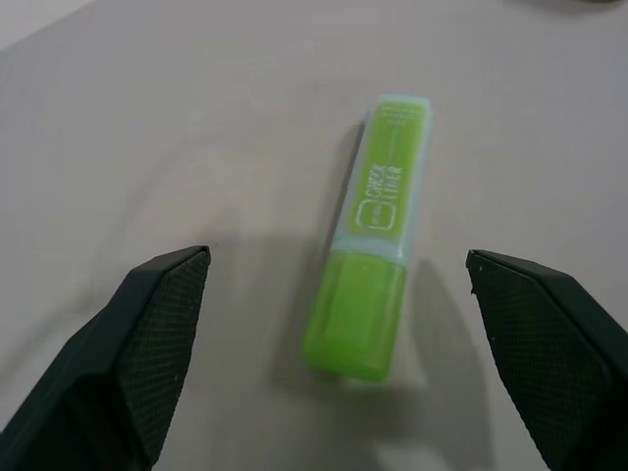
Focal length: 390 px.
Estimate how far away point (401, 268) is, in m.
0.103
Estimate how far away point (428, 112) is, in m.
0.130
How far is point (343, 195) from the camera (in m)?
0.138
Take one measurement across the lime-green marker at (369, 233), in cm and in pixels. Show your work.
True size ≈ 2.1 cm
Opposite edges: (337, 226), (411, 243)
Size in the image = √((411 − 337)² + (243 − 226)²) = 76 px
